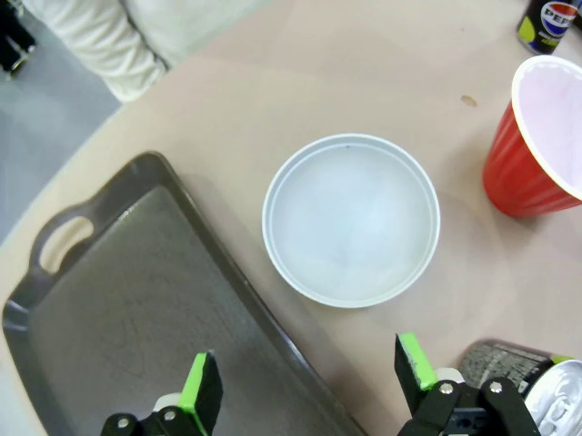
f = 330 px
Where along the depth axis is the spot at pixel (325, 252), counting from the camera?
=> 23.8 centimetres
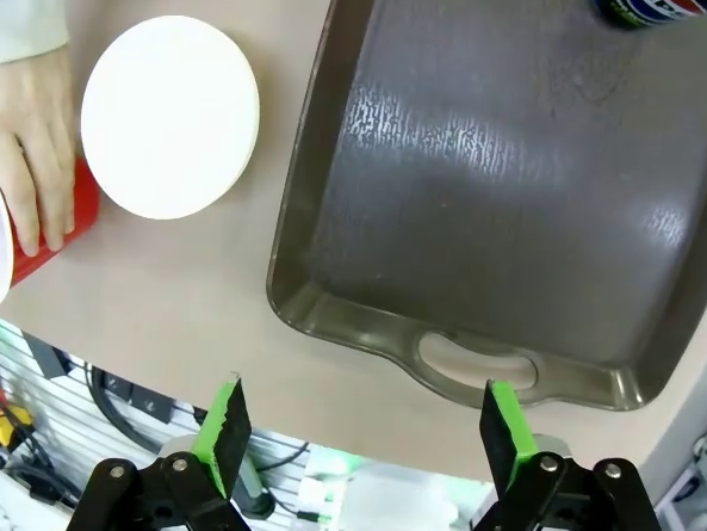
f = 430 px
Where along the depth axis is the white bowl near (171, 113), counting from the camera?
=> 21.9 centimetres
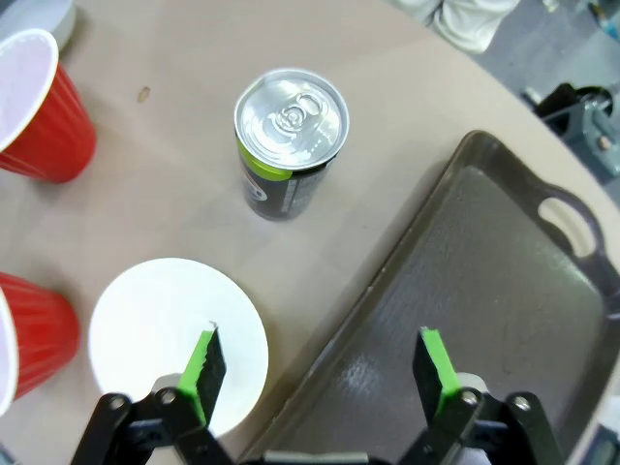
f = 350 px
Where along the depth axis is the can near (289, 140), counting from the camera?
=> 14.7 centimetres
